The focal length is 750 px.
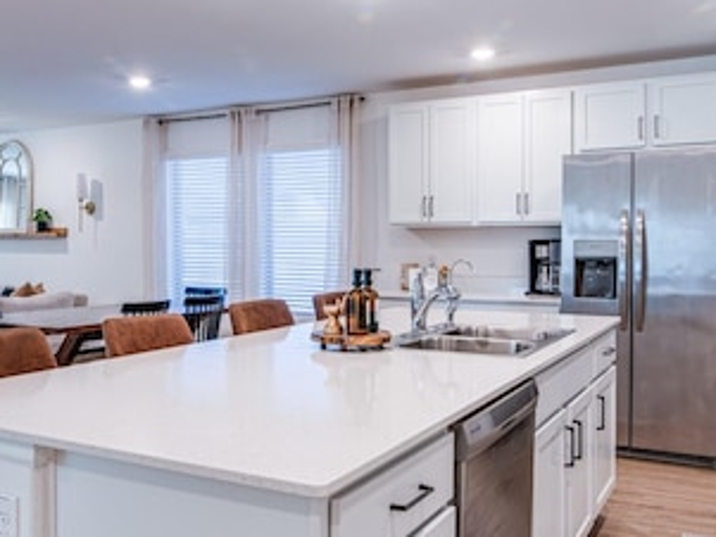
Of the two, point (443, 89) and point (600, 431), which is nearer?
point (600, 431)

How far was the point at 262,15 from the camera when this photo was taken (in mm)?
4104

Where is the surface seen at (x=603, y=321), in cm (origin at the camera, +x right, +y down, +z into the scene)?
(114, 24, 355)

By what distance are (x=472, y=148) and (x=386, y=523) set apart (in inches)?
169

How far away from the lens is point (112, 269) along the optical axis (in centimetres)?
796

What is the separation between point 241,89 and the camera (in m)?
6.18

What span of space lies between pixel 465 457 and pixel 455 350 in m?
1.13

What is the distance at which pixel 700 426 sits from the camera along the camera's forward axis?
4.48 m

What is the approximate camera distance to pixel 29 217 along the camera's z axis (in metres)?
8.52

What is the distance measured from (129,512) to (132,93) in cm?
546

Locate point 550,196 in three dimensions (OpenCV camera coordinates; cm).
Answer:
(133, -51, 521)

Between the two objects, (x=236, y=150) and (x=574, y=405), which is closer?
(x=574, y=405)

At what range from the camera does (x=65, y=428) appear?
1.55 meters

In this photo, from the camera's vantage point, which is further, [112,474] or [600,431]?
[600,431]

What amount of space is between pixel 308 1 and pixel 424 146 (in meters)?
2.02

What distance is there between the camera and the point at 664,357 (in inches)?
179

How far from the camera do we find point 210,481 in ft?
4.56

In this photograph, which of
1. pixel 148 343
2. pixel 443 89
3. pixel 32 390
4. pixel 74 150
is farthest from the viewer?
pixel 74 150

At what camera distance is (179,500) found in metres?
1.42

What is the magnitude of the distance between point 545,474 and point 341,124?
173 inches

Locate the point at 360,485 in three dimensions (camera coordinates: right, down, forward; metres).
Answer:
(0.00, 0.39, 1.40)

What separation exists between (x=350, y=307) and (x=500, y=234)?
323 centimetres

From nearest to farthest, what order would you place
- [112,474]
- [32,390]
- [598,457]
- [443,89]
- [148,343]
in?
[112,474] → [32,390] → [148,343] → [598,457] → [443,89]
